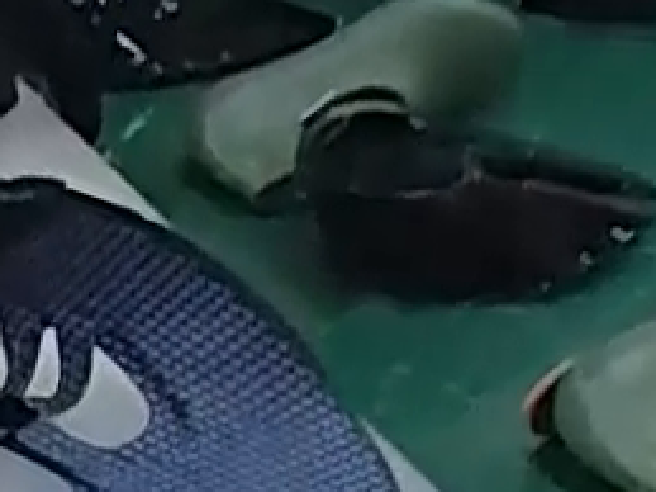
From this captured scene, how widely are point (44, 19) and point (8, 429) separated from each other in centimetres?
62.9

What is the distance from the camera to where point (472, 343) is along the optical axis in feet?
2.56

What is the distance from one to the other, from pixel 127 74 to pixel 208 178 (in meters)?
0.16

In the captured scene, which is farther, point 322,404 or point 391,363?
point 391,363

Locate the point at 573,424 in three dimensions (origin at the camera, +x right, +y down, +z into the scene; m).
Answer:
(0.096, 0.070, 0.665)

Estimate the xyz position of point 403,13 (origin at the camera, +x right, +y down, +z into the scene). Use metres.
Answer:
(0.046, -0.141, 1.016)

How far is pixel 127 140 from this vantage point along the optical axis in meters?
1.11

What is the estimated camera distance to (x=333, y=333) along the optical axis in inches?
30.72

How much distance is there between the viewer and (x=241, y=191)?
0.95 meters

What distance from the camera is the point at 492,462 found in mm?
706

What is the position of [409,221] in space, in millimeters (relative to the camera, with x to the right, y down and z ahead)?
(42, -12, 864)

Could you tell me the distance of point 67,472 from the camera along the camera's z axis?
593 mm

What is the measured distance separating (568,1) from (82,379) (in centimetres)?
69.8

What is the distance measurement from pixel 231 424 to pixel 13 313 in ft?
0.34

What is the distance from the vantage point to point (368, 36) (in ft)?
3.22

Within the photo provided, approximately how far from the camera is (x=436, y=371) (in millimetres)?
761

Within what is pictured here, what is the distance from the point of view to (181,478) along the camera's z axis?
59.0 cm

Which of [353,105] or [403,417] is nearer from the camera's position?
[403,417]

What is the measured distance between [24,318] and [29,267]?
1.06 inches

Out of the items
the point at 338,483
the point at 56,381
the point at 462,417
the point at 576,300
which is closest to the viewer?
the point at 338,483

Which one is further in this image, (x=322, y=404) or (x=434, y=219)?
(x=434, y=219)

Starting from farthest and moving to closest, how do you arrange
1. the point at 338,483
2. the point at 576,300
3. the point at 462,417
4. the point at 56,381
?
the point at 576,300, the point at 462,417, the point at 56,381, the point at 338,483

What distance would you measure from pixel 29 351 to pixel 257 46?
492 millimetres
